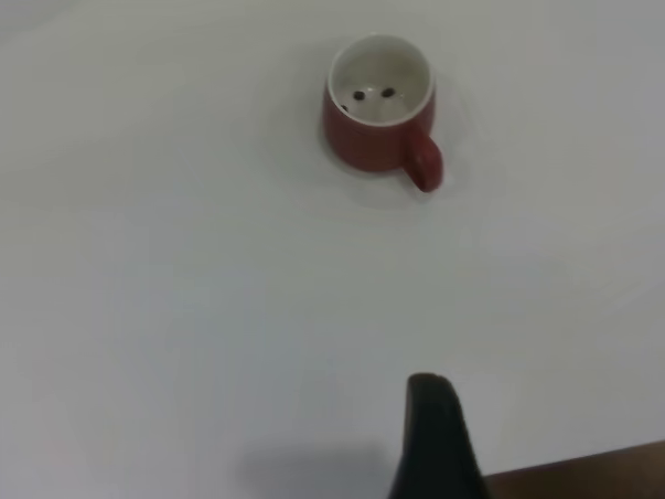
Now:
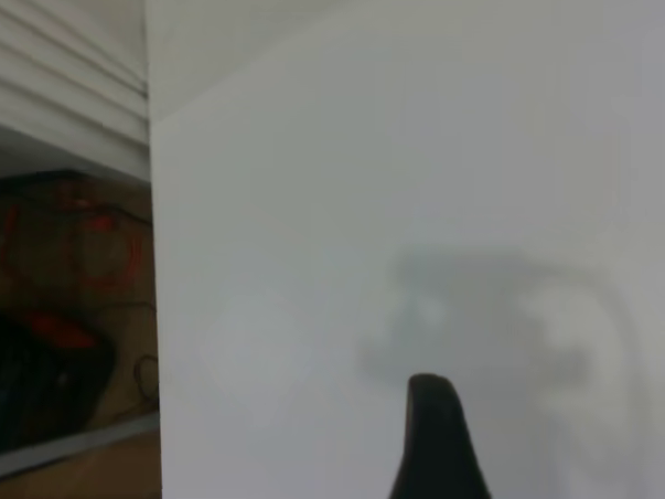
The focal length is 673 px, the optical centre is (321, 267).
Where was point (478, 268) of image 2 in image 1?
[205, 211]
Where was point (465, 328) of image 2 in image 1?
[199, 264]
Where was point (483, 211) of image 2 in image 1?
[206, 163]
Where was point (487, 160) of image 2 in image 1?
[205, 121]
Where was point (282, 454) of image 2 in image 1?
[24, 416]
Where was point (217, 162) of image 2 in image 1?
out of view
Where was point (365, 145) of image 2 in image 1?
[95, 116]
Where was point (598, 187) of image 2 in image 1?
[296, 135]
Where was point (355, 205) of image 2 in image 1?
[89, 169]
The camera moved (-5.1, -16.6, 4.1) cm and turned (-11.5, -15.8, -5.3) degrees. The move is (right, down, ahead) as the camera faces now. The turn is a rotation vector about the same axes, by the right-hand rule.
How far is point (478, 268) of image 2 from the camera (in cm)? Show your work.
Same point in image 1: (205, 211)
Lens distortion: small
With the camera's turn undone = (205, 211) rotated by (11.5, 15.8, 5.3) degrees = (404, 69)
Shift in y = 69 - 268 = -199 px
Pixels from centre = 69 - 267 = -198 px
Depth = (focal length * move down - pixels from centre * move ahead) / shift = (673 * (-16.6) - (-198) * 4.1) / (-199) = (-11171.8 - (-811.8)) / (-199) = -10360 / (-199) = 52.1 cm
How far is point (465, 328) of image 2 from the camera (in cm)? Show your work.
Same point in image 1: (199, 264)
Lens distortion: small
With the camera's turn undone = (199, 264) rotated by (11.5, 15.8, 5.3) degrees = (393, 124)
Shift in y = 124 - 328 = -204 px
Pixels from centre = 124 - 267 = -143 px
Depth = (focal length * move down - pixels from centre * move ahead) / shift = (673 * (-16.6) - (-143) * 4.1) / (-204) = (-11171.8 - (-586.3)) / (-204) = -10585.5 / (-204) = 51.9 cm
